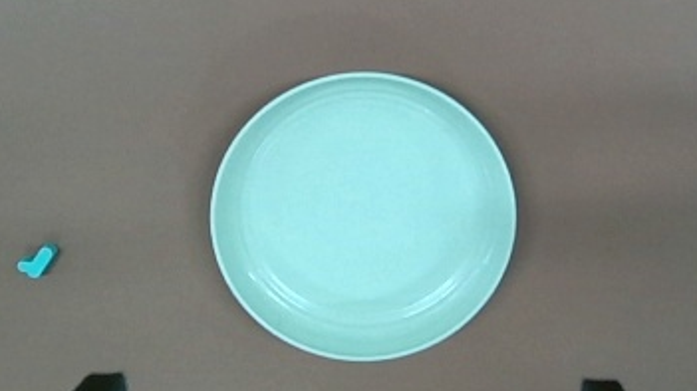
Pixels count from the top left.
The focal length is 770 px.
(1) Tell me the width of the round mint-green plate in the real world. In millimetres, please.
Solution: Just about 197 millimeters.
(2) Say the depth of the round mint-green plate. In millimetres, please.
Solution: It's about 518 millimeters away.
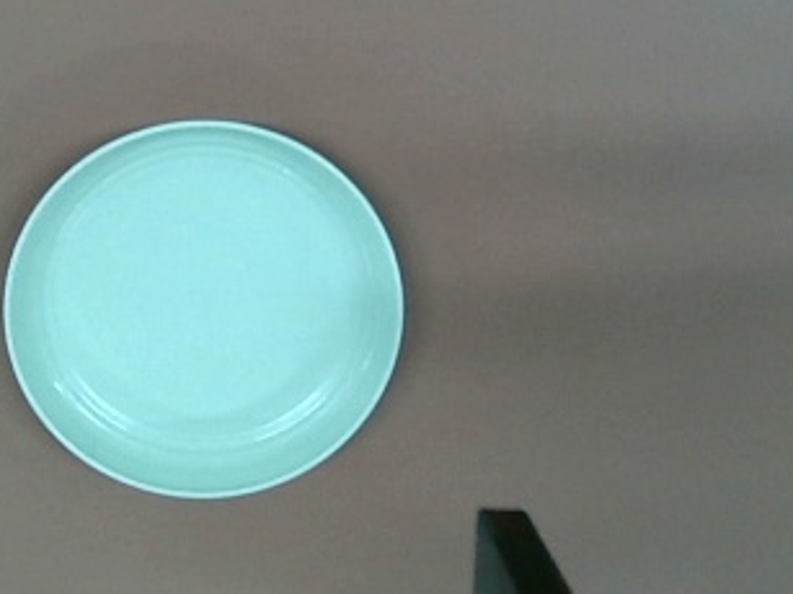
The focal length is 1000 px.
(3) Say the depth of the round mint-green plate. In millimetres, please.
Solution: It's about 515 millimeters away.
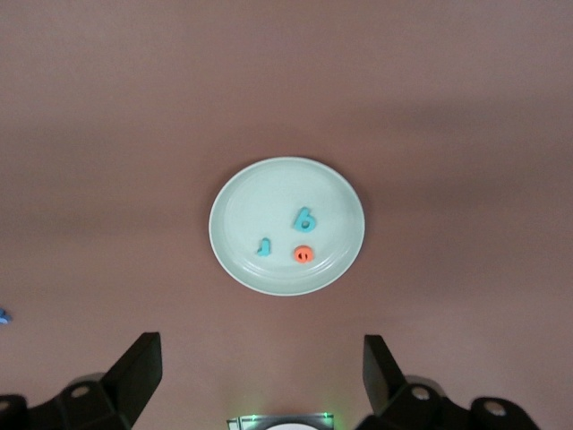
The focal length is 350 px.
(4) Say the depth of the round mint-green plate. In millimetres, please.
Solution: It's about 456 millimeters away.
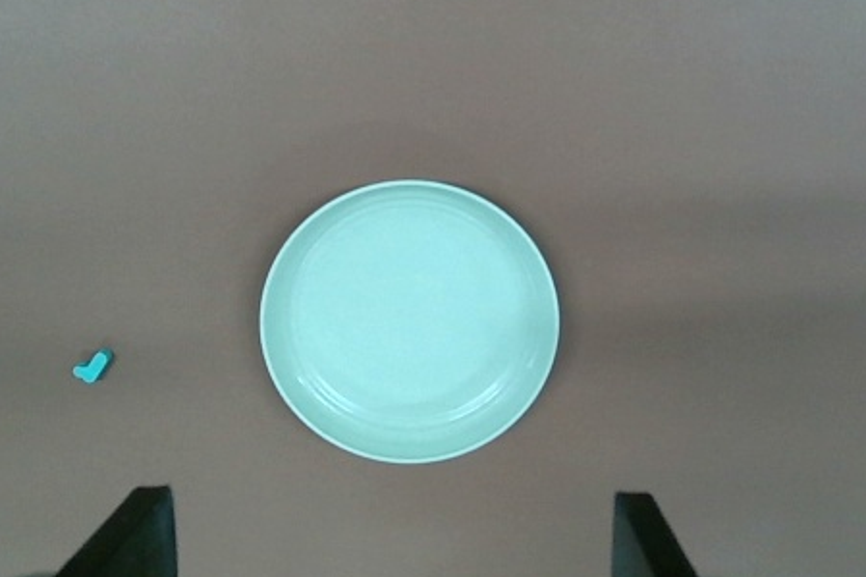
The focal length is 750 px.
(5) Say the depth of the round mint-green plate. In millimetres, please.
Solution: It's about 510 millimeters away.
